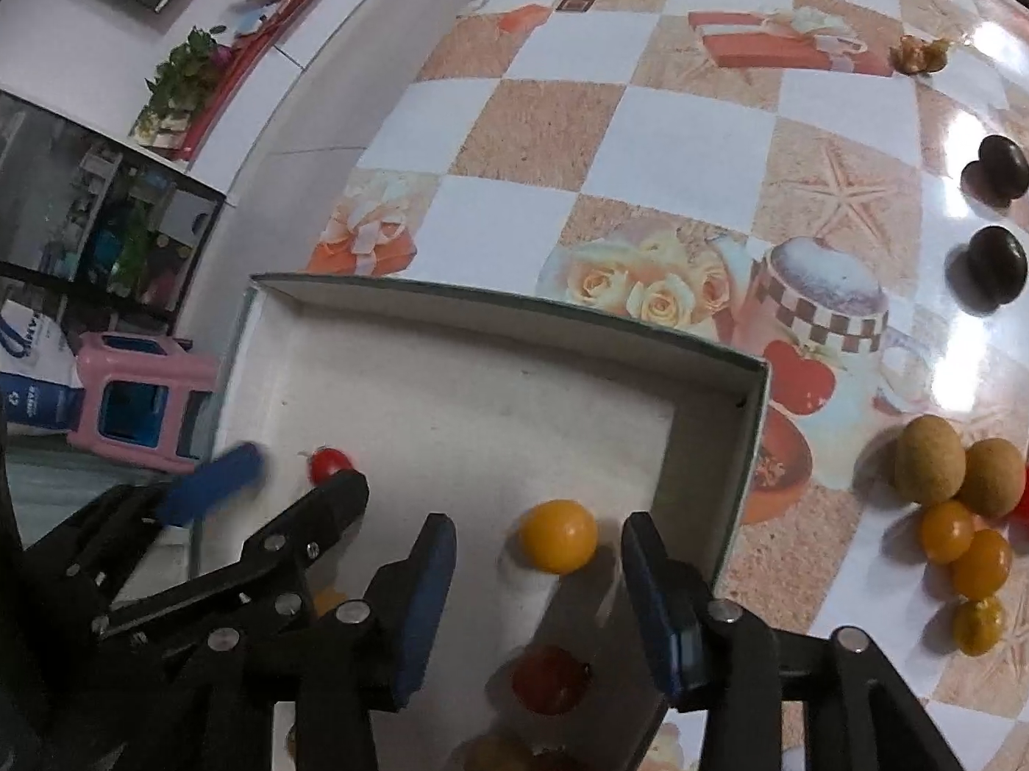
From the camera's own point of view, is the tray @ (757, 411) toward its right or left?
right

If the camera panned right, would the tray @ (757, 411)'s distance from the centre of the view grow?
no

